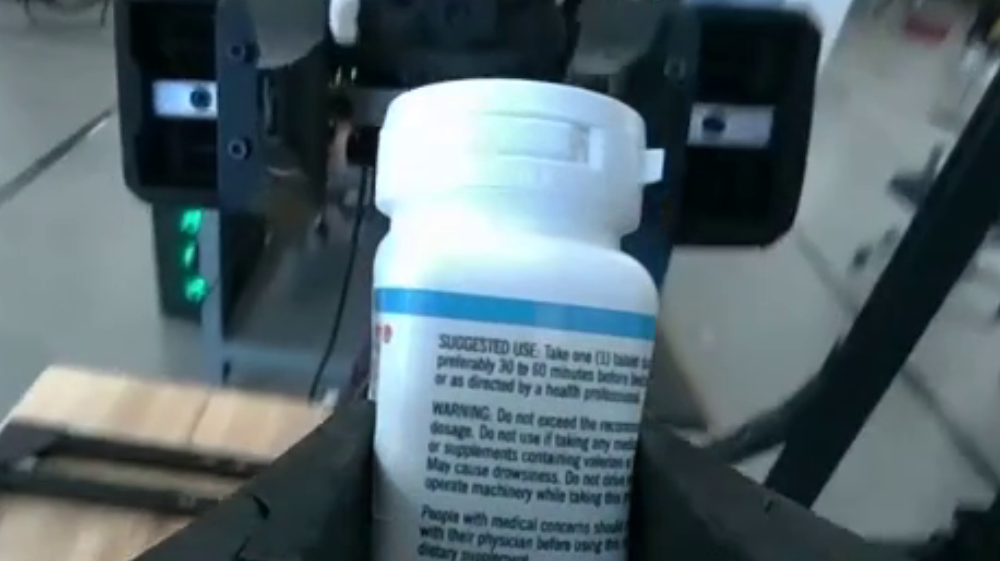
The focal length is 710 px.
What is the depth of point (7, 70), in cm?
389.6
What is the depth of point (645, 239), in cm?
18.5
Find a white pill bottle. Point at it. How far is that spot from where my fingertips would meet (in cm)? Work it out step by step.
Where the fingertips would meet: at (498, 440), depth ≈ 11.0 cm
White pill bottle: at (514, 356), depth ≈ 8.7 cm
Ahead = object depth − fingertip depth = 8.7 − 11.0 = -2.3 cm
Right of the fingertips ≈ 0.0 cm
Down from the fingertips ≈ -1.4 cm
Distance = √(ahead² + right² + down²) = √((-2.3)² + 0.0² + (-1.4)²) = 2.7 cm
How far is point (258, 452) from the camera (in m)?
0.754
